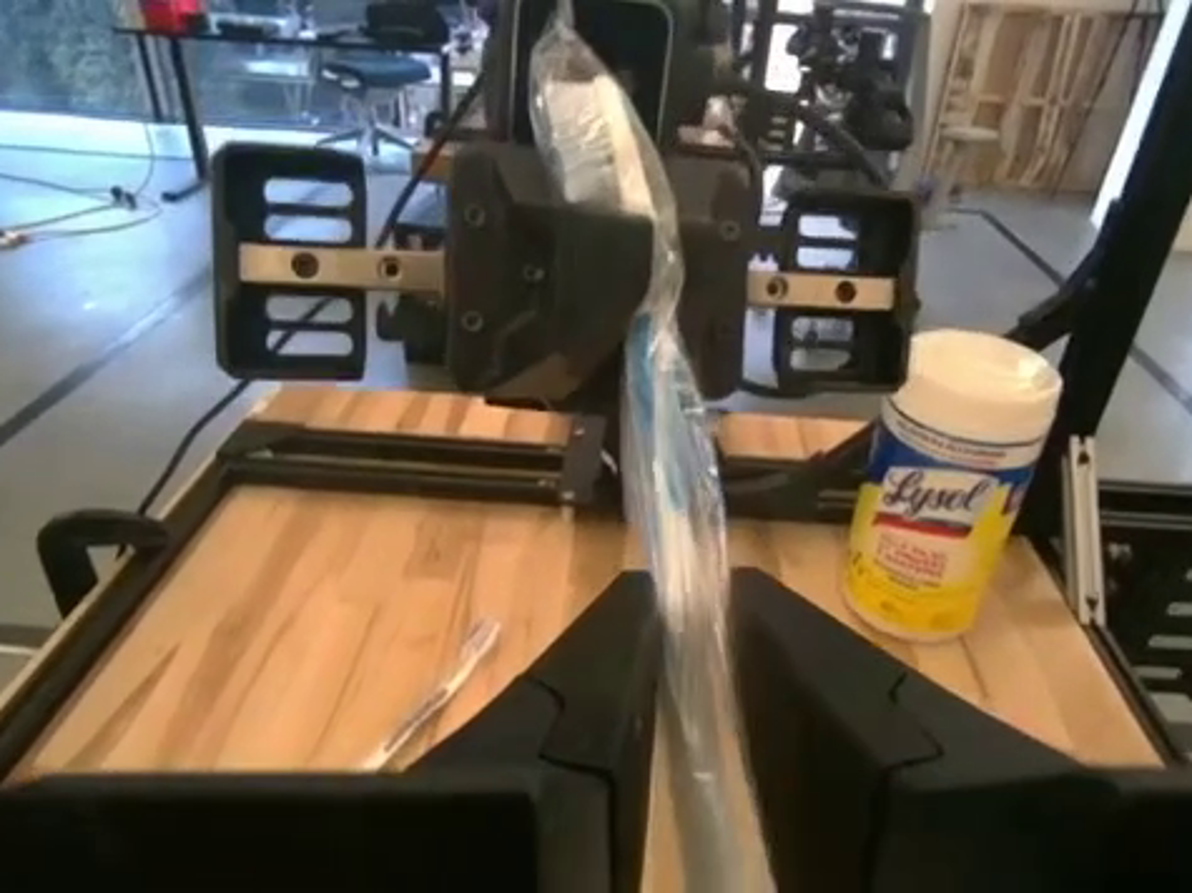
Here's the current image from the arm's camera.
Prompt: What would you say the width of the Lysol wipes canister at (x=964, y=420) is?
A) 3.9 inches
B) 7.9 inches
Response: A

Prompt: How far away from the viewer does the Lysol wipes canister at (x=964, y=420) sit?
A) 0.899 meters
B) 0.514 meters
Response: B

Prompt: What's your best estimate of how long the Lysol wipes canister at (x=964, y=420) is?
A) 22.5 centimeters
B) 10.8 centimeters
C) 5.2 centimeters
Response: A

